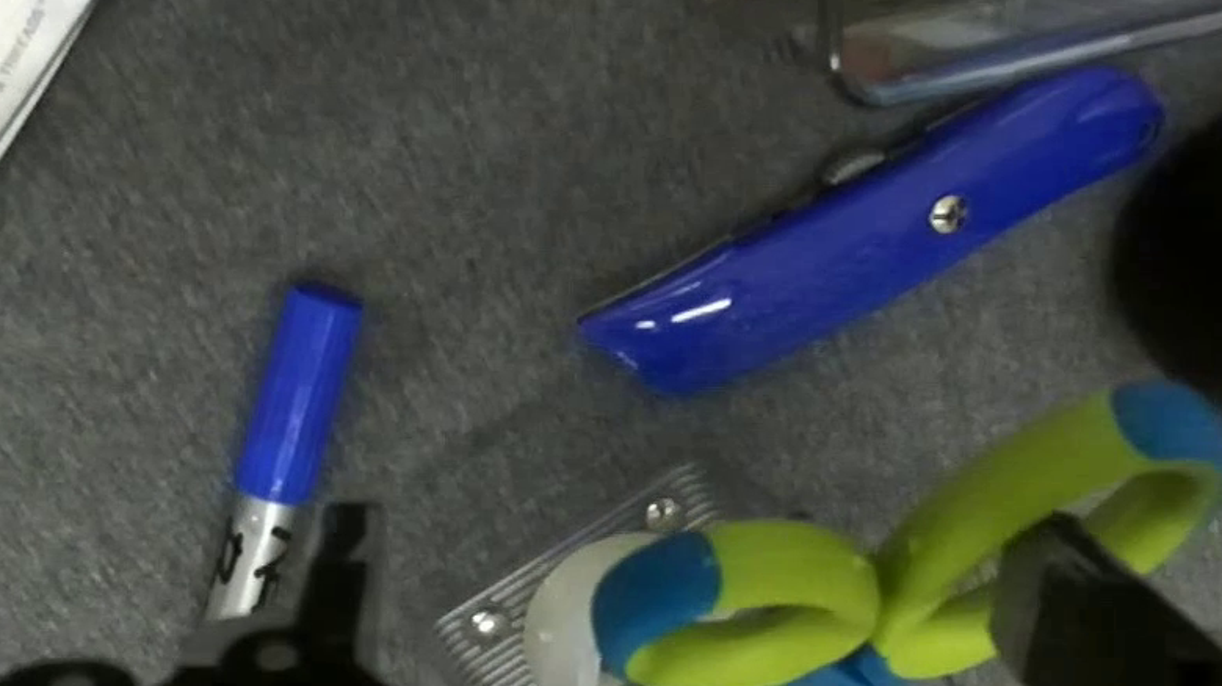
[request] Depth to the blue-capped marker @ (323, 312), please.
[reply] The photo places the blue-capped marker @ (323, 312) at a depth of 22.9 cm.
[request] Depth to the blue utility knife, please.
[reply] The photo places the blue utility knife at a depth of 25.0 cm.
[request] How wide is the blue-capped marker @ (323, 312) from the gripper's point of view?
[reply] Width-wise, the blue-capped marker @ (323, 312) comes in at 1.6 cm.
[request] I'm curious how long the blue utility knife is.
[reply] The physical length of the blue utility knife comes to roughly 12.9 cm.
